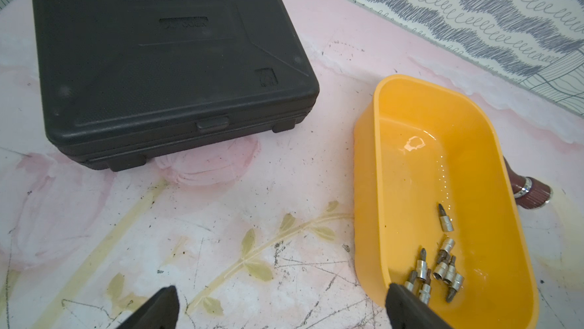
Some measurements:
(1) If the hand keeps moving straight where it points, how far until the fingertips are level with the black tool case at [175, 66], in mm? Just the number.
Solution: 147
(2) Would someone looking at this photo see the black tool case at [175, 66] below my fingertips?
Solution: no
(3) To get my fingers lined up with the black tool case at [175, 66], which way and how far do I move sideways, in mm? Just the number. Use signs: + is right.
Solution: -92
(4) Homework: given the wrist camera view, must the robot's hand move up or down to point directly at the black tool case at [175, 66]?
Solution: up
